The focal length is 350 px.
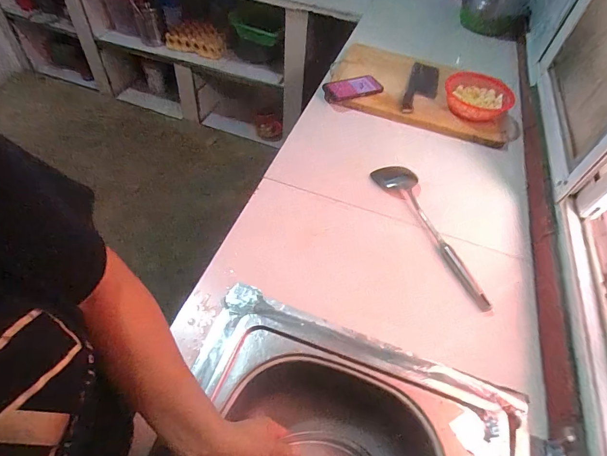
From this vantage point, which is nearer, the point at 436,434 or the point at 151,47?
the point at 436,434

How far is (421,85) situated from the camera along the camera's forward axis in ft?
3.326

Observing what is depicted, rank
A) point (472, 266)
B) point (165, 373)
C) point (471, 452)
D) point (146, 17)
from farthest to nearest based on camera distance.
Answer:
point (146, 17) → point (472, 266) → point (471, 452) → point (165, 373)

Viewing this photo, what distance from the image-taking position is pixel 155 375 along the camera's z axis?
355 millimetres

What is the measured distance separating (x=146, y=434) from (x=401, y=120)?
0.878m

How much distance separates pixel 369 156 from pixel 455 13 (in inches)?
37.48

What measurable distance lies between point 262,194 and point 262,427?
1.534 feet

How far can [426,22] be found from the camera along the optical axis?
141.1 cm

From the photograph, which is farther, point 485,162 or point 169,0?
point 169,0

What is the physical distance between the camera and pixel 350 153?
0.869 metres

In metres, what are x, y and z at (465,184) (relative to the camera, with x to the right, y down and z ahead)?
(0.379, -0.103, 0.825)

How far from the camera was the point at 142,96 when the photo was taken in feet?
7.248

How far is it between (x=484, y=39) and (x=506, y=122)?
62.7 centimetres

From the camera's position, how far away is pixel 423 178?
32.26 inches

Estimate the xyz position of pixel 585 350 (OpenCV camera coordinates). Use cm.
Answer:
(44.9, 19.5, 55.9)

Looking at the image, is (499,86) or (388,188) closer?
(388,188)

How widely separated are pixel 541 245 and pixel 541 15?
100.1cm

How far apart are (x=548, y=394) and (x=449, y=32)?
1360 mm

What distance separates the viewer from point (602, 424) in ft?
1.592

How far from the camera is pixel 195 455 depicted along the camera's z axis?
0.351 meters

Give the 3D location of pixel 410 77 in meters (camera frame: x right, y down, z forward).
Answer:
(0.329, -0.463, 1.085)

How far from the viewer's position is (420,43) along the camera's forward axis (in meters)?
1.441

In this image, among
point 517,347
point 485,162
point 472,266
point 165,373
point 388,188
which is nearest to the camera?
point 165,373
